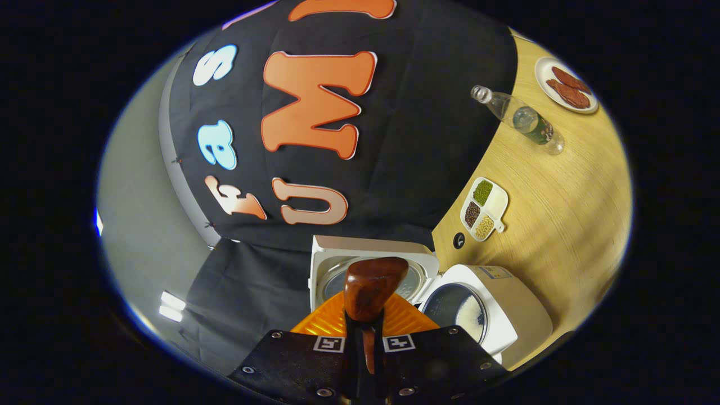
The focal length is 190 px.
The camera sees the surface at (342, 211) at a depth of 68.5 centimetres.
The surface at (348, 231) appears at a camera distance of 74.8 centimetres.
Looking through the camera, the surface at (322, 204) is about 67.0 centimetres away.
When the surface at (249, 120) and the surface at (435, 282) are compared by camera distance, the farther is the surface at (249, 120).
From the viewpoint of this photo, the surface at (230, 127) is 43.6 centimetres away.
The distance between the lens and the surface at (356, 305) is 8.4 centimetres.
As the crow flies, the surface at (230, 127) to the surface at (342, 211) is 54.8 centimetres.
